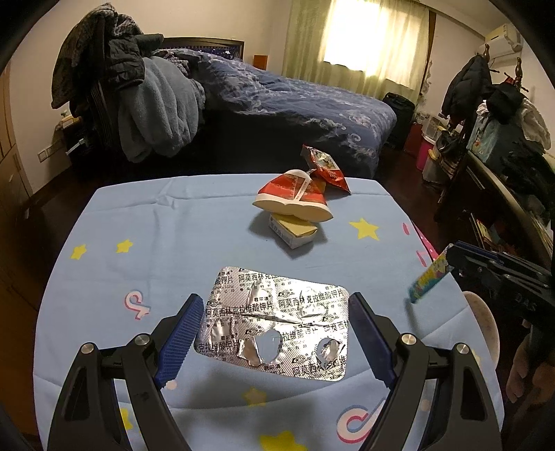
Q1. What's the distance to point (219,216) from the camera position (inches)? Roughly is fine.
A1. 11 inches

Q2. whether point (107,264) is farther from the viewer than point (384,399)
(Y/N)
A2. Y

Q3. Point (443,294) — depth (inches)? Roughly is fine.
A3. 9 inches

